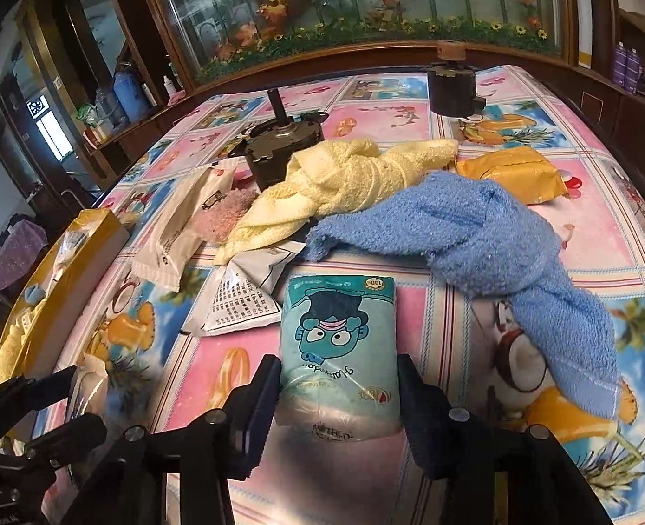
Pick the farther one: the teal tissue pack or the point at (149, 460). Answer: The teal tissue pack
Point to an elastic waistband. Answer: I can't answer that: there isn't an elastic waistband in the photo.
Along the viewing direction, how far away is the point at (530, 418)? Answer: 3.5 inches
Give a pixel on the blue towel, and its distance along the optical axis in inches. Answer: (466, 237), 4.4 inches
